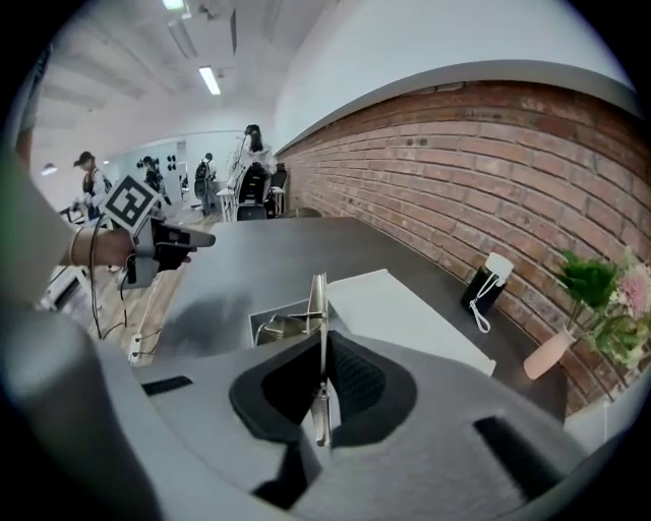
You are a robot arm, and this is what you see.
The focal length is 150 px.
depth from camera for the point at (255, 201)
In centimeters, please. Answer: 146.9 cm.
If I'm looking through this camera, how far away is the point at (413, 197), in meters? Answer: 0.568 m.
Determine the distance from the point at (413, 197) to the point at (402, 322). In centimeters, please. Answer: 56.9 cm.
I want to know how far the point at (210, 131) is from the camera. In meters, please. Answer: 2.633 m.
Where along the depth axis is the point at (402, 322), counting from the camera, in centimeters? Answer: 18.7 cm.
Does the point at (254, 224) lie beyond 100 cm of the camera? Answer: No.
